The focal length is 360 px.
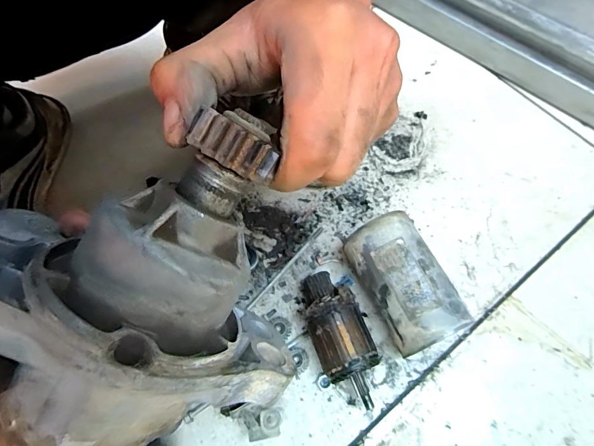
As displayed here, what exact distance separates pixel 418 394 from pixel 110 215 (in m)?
0.277

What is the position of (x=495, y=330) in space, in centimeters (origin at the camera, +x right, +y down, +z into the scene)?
(17.6, 9.5, 31.4)

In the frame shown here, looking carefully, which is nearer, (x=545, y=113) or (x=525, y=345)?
(x=525, y=345)

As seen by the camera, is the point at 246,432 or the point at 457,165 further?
the point at 457,165

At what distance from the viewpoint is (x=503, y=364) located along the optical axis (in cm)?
30.2

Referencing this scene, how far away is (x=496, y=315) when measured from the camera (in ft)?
1.048

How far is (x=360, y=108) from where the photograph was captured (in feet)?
0.425

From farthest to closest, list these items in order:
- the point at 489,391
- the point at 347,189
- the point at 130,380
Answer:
1. the point at 347,189
2. the point at 489,391
3. the point at 130,380

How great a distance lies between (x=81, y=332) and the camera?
0.103 meters

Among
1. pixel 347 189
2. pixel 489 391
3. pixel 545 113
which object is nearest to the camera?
pixel 489 391

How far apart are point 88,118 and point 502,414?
1.705 ft

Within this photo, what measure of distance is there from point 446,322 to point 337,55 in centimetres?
20.9

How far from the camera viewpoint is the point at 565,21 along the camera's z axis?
0.370 metres

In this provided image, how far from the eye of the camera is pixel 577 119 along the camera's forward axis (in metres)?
0.411

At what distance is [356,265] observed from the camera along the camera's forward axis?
302mm

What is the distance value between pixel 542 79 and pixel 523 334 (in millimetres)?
303

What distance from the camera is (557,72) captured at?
15.90 inches

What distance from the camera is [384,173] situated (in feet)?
1.283

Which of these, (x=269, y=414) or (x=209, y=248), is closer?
(x=209, y=248)

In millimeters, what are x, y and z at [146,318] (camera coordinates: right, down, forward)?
(-46, 29, 113)

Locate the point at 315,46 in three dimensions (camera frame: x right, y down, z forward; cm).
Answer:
(0.6, -5.7, 11.7)

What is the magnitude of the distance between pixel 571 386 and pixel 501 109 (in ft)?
1.018

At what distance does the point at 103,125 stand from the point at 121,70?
0.261 ft
